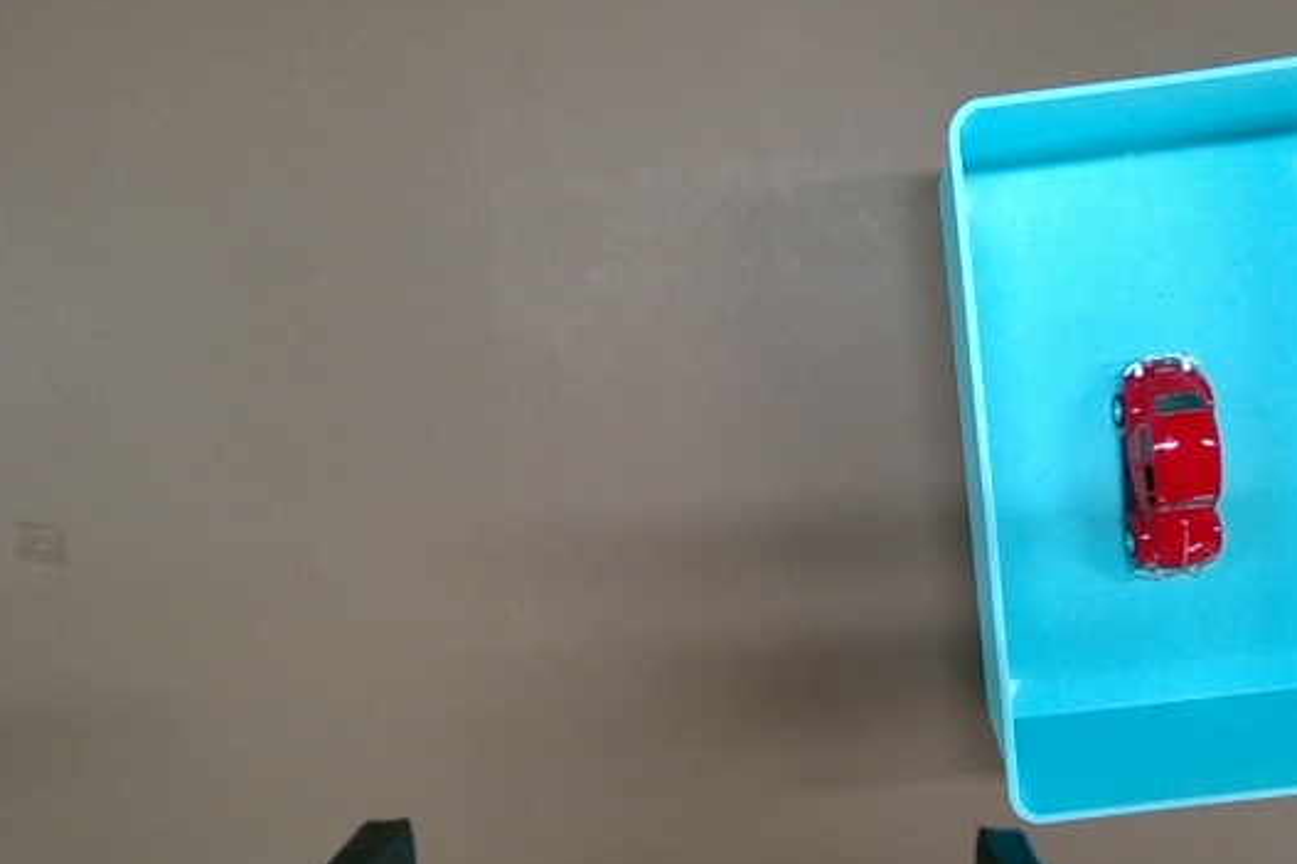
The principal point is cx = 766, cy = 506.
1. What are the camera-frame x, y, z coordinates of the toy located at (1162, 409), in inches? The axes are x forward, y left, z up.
(18.5, -7.7, 1.9)
